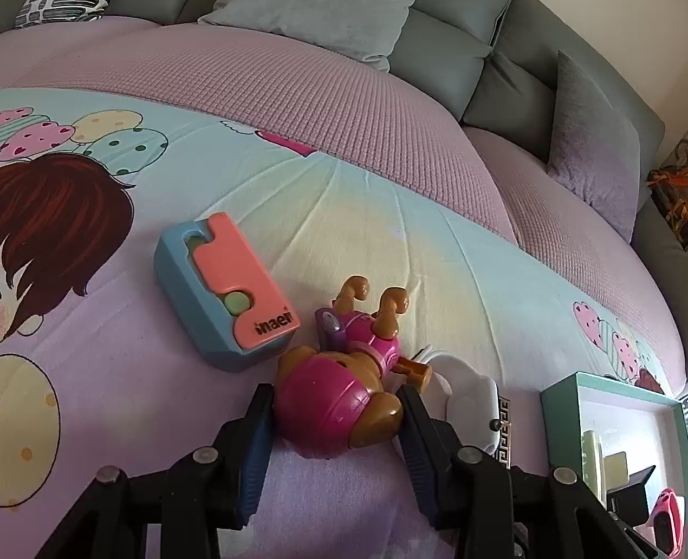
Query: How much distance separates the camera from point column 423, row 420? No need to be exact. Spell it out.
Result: Nine centimetres
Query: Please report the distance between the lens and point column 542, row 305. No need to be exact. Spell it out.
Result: Twenty-four centimetres
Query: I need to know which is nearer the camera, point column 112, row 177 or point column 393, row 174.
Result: Point column 112, row 177
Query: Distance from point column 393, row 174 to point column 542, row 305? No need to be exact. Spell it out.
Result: Eighteen centimetres
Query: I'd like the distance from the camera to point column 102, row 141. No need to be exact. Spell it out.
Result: Seventeen centimetres
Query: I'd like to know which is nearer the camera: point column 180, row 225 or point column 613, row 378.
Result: Point column 180, row 225
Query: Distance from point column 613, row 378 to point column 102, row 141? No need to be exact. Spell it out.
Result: Forty-seven centimetres
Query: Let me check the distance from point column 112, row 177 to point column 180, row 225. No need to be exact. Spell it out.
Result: Seven centimetres
